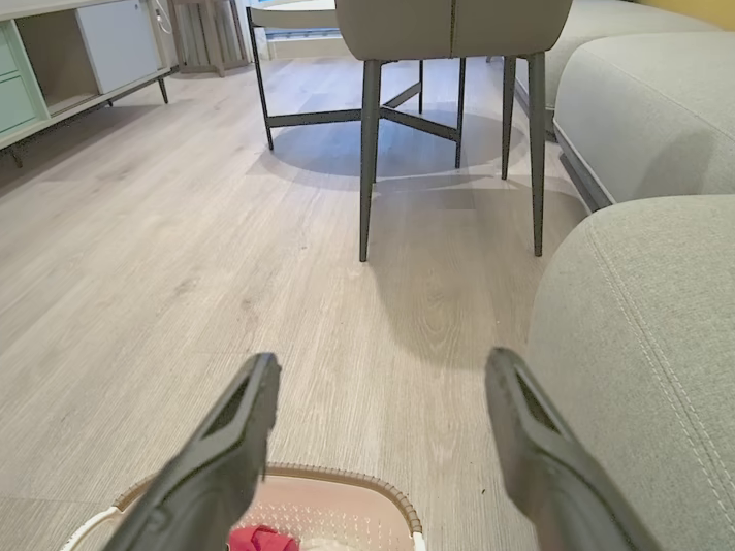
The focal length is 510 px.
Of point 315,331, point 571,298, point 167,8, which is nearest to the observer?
point 571,298

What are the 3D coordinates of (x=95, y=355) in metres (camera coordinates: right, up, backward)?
(-0.497, -0.146, -0.934)

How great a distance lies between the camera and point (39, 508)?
659 millimetres

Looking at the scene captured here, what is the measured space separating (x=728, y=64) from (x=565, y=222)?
439 mm

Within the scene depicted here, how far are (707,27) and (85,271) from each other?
198.1 centimetres

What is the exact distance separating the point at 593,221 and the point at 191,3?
9.756ft

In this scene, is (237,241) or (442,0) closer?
(442,0)

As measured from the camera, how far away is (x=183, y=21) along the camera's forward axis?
9.452 feet

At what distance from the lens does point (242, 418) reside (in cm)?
8.9

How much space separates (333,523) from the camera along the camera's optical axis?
0.510 meters

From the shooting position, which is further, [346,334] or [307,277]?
[307,277]

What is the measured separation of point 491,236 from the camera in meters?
1.192

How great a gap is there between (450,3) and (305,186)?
0.784 metres

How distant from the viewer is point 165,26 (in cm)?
288.0

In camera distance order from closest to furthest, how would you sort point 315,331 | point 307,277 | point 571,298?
point 571,298 → point 315,331 → point 307,277

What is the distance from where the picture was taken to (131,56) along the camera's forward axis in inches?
91.63

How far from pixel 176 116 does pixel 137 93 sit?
0.674 meters

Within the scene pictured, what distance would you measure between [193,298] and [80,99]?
4.888ft

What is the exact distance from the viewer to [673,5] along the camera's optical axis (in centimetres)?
198.4

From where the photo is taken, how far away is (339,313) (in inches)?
38.42

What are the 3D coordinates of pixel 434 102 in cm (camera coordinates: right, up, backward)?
(28.2, 73.2, -214.8)

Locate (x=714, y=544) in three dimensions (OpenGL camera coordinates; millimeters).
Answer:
(184, -143, -261)

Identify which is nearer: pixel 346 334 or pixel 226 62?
pixel 346 334
